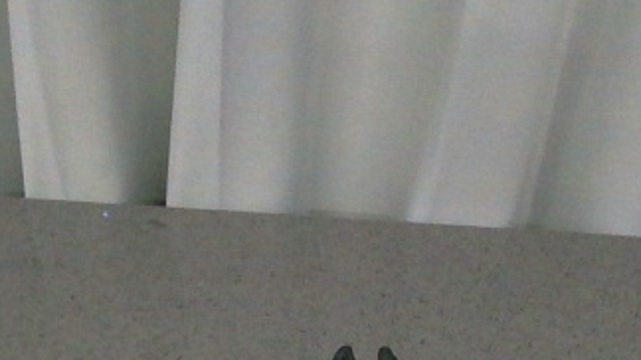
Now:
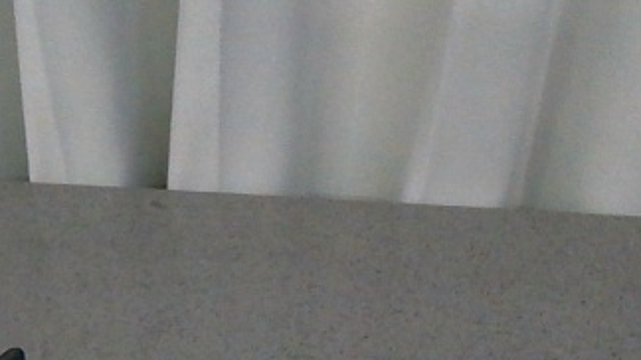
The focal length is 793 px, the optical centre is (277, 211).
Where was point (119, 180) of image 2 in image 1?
[117, 197]
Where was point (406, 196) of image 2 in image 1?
[412, 215]
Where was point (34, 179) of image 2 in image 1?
[29, 194]
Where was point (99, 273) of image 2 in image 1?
[95, 296]
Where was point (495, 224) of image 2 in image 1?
[503, 244]
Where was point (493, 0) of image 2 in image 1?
[503, 16]
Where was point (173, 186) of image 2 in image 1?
[171, 204]
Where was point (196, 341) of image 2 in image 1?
out of view
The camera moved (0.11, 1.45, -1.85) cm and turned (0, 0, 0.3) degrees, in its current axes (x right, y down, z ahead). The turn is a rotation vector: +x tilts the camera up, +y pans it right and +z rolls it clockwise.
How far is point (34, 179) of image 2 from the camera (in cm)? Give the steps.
Same point in image 1: (29, 194)
Lens distortion: small
Corrected for the turn = (29, 194) rotated by (0, 0, -0.3) degrees = (29, 195)
Parallax in y = 195 - 179 = 16 px
Pixels from centre = 195 - 211 = -16 px
Depth = (focal length · move down - pixels from centre · move ahead) / parallax = (793 · 1.45 - (-16) · (-1.85)) / 16 = (1149.85 - 29.6) / 16 = 1120.25 / 16 = 70.0 cm
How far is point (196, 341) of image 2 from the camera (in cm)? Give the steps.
Same point in image 1: out of view, so can't triangulate
Estimated depth ≈ 51.7 cm
